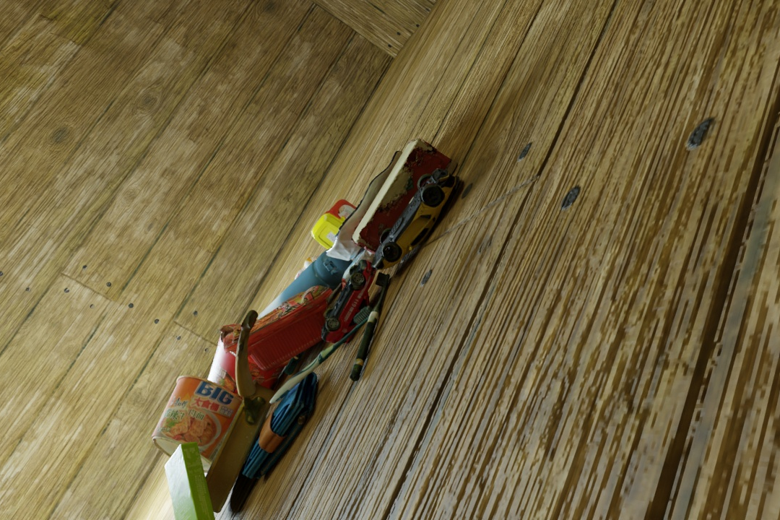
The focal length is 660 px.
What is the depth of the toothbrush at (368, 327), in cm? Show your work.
Edge pixels: (385, 274), (355, 381)
True span across the view: about 13.4 cm
Span in the image = sqrt((385 - 355)^2 + (381 - 274)^2) = 111 px
Distance from the camera = focal length * true span / span in the image = 660 * 13.4 / 111 = 79.7 cm
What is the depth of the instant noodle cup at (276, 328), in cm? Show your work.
Edge pixels: (223, 340), (332, 291)
True span across the view: about 19.0 cm
Span in the image = sqrt((332 - 223)^2 + (340 - 291)^2) = 120 px
Distance from the camera = focal length * true span / span in the image = 660 * 19.0 / 120 = 104.5 cm
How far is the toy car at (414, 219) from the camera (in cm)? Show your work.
Edge pixels: (449, 173), (381, 269)
True span across the view: about 14.7 cm
Span in the image = sqrt((449 - 381)^2 + (269 - 173)^2) = 118 px
Distance from the camera = focal length * true span / span in the image = 660 * 14.7 / 118 = 82.2 cm
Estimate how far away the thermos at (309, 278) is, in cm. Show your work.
Edge pixels: (259, 317), (328, 254)
True span across the view: about 16.7 cm
Span in the image = sqrt((328 - 259)^2 + (317 - 254)^2) = 93 px
Distance from the camera = focal length * true span / span in the image = 660 * 16.7 / 93 = 118.5 cm
